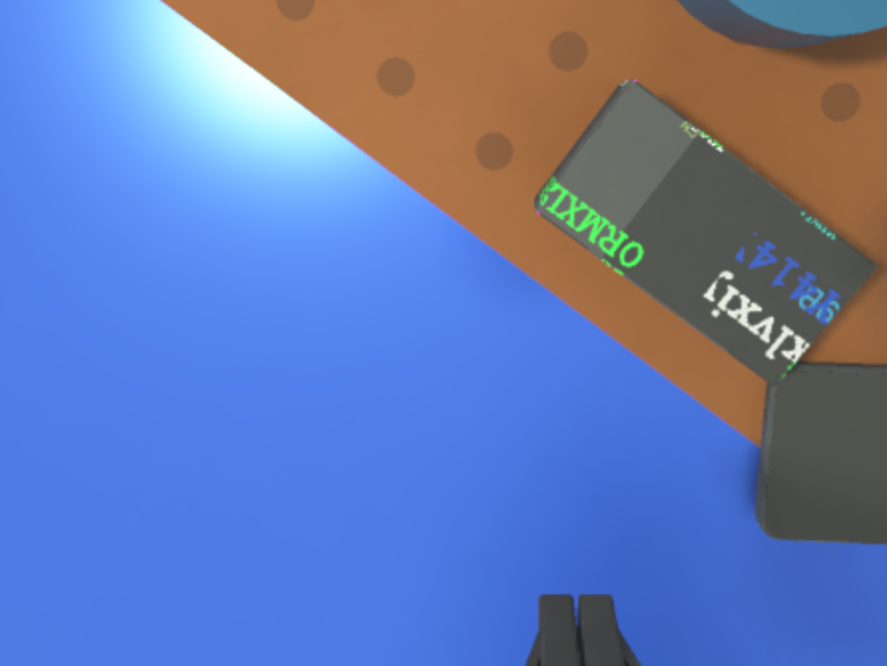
The horizontal offset in the image from the tool tip to the box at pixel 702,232 is 50 millimetres to the right.
Lining my fingers up with pixel 577,60 takes a sideways move of 11 millimetres to the right.
Looking down the gripper's axis, the fingertips are behind the box by 120 millimetres.
To aim the arm at pixel 838,166, jog it 110 millimetres to the right and 76 millimetres up.
With respect to the gripper tips, the lateral displacement of pixel 495,563 is 21 millimetres to the left.
The approach depth from the fingertips to pixel 495,563 is about 165 millimetres.
